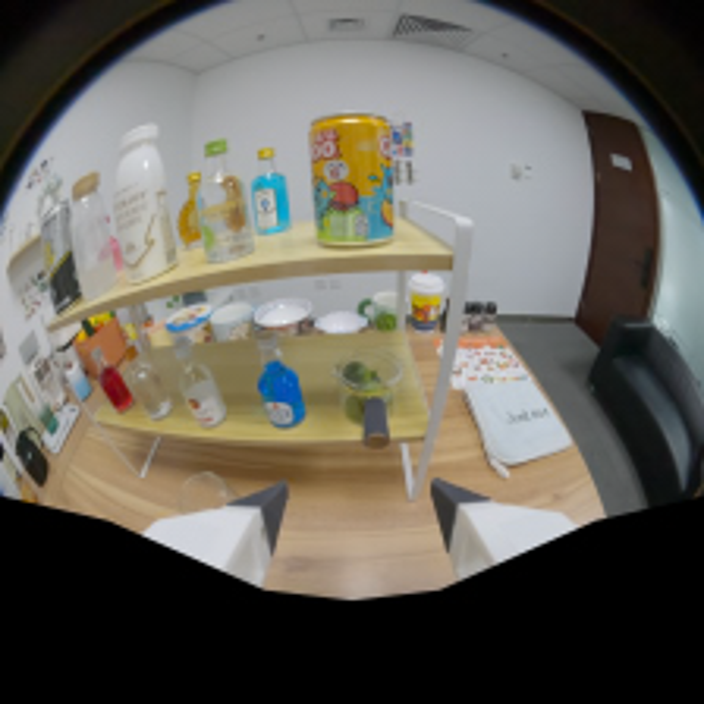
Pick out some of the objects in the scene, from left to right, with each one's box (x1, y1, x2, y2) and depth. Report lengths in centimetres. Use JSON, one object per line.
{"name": "two-tier wooden shelf", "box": [47, 217, 459, 446], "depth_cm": 17.1}
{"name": "clear glass bottle", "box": [126, 343, 173, 421], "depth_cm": 24.4}
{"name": "clear glass bottle", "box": [173, 336, 226, 427], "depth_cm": 24.2}
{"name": "yellow glass bottle", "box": [179, 173, 201, 248], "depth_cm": 25.5}
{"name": "clear glass bottle", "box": [198, 138, 255, 264], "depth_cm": 15.2}
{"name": "blue glass bottle", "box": [251, 148, 289, 236], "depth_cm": 22.8}
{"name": "white bowl", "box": [255, 299, 311, 333], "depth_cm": 69.6}
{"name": "blue glass bottle", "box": [258, 333, 305, 427], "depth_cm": 23.9}
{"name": "yellow drink can", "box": [308, 113, 393, 245], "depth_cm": 12.9}
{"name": "white bowl", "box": [314, 311, 368, 333], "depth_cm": 70.7}
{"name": "glass pot with handle", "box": [333, 349, 402, 449], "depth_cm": 27.5}
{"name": "green mug", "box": [358, 292, 396, 330], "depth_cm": 66.3}
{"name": "white drawstring bag", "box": [465, 377, 572, 478], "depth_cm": 40.9}

